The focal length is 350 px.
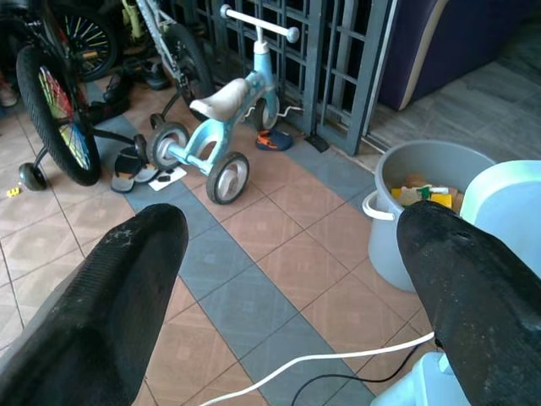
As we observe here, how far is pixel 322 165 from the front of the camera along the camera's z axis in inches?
48.80

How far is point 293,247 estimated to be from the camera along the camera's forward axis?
1.016 m

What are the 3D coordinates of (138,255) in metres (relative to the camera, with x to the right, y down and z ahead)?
(-0.028, 0.011, 0.069)

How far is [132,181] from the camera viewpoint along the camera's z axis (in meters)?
1.176

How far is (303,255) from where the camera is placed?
0.998 meters

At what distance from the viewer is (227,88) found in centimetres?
110.5

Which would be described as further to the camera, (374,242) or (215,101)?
(215,101)

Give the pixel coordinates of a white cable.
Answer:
(304, 359)

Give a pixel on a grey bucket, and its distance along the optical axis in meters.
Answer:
(386,245), 0.844 meters

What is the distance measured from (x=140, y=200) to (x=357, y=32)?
0.877 m

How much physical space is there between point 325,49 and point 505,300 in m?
1.195

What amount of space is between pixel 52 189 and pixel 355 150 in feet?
3.522

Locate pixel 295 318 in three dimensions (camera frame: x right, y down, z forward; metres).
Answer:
(0.056, 0.297, 0.880)

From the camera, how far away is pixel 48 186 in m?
1.190

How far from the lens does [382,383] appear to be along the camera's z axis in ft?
2.536

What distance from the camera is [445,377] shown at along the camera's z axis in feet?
1.580

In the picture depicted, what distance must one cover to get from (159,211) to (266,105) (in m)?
1.237

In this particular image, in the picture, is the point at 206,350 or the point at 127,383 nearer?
the point at 127,383

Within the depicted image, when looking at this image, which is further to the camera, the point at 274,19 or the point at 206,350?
the point at 274,19
